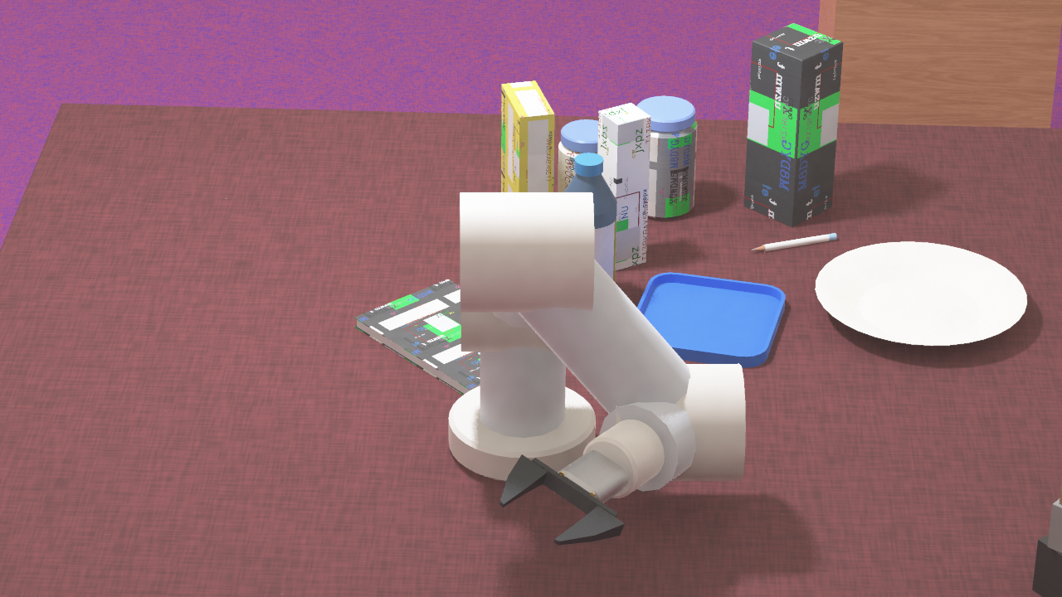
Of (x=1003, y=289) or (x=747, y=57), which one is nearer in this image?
(x=1003, y=289)

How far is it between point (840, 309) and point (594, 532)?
62.7cm

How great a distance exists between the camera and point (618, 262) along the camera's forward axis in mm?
3084

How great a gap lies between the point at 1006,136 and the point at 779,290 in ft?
1.649

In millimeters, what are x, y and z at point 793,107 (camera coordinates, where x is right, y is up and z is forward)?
(287, 209, 3110)

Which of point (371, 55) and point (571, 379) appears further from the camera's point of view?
point (371, 55)

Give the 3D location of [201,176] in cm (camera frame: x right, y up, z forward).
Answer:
(-38.0, 14.1, 327.4)

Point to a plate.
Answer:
(921,293)

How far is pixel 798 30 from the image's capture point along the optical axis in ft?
10.318

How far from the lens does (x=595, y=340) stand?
8.369 ft

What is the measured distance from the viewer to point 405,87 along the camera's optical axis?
5.055 metres

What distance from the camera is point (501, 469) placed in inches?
106.85

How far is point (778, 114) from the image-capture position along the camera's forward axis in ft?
10.271

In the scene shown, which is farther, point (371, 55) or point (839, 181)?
point (371, 55)

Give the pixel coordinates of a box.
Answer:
[792, 123]

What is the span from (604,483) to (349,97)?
2.592 metres

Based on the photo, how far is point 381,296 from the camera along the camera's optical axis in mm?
3034

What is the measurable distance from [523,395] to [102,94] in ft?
8.112

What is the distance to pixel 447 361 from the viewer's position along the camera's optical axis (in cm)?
289.4
